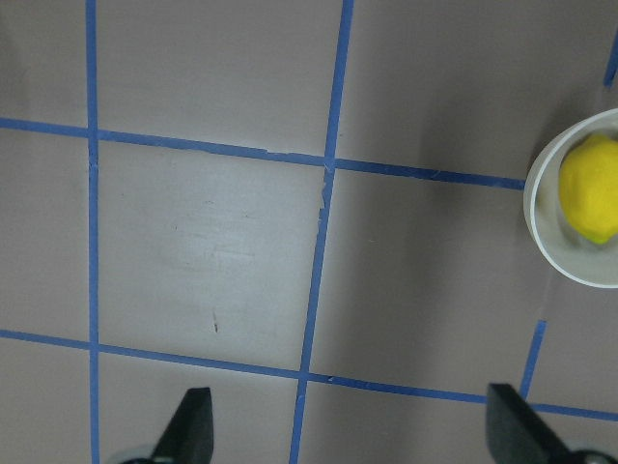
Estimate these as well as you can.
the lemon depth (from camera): 378 mm
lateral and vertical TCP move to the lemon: Right 221 mm and up 86 mm
